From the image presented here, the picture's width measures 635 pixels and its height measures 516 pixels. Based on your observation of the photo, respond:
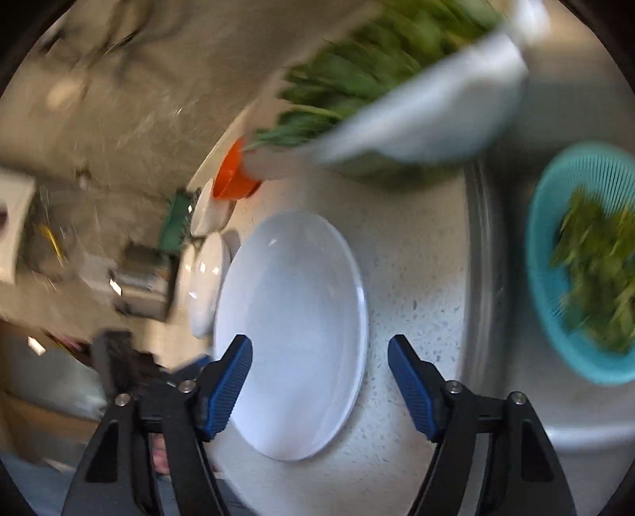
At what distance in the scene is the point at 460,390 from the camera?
68 mm

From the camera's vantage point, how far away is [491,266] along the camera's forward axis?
10.2 cm

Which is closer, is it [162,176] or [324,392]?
[324,392]

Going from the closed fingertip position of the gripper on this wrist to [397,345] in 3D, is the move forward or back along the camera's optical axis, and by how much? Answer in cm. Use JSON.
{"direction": "back", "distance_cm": 2.8}

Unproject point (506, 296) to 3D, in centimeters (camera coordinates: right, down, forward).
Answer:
(9.2, 1.1, 9.3)

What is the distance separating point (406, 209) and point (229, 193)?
0.875 feet

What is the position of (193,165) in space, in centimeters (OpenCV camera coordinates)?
(-31.7, -27.9, 52.1)

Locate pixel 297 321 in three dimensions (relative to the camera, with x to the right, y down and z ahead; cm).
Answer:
(-1.7, 3.8, 19.7)

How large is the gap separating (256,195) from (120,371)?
286 mm

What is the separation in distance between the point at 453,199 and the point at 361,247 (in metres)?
0.070

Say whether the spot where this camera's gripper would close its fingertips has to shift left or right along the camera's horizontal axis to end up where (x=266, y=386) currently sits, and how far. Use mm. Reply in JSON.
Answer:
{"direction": "left", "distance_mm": 50}

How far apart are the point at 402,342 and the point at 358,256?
0.253 feet

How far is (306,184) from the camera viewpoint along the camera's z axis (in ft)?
0.776

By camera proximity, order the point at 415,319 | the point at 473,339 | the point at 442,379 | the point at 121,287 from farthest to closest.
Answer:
the point at 121,287 > the point at 415,319 > the point at 473,339 > the point at 442,379

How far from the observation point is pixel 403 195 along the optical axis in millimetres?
147

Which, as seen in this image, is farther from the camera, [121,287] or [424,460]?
[121,287]

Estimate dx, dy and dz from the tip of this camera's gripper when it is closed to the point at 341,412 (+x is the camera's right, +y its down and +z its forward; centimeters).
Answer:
(1.4, 4.9, 0.5)

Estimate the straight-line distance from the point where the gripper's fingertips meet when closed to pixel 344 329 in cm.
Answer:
3.4

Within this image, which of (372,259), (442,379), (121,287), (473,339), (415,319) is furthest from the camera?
(121,287)

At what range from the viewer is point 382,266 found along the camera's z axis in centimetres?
14.8

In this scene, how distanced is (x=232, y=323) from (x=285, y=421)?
0.452 feet

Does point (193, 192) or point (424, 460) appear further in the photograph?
point (193, 192)

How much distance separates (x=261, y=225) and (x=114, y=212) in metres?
0.920

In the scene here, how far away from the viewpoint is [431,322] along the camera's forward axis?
0.116 metres

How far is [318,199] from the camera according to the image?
21.5cm

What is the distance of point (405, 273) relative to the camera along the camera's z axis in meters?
0.135

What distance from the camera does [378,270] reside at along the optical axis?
0.492 ft
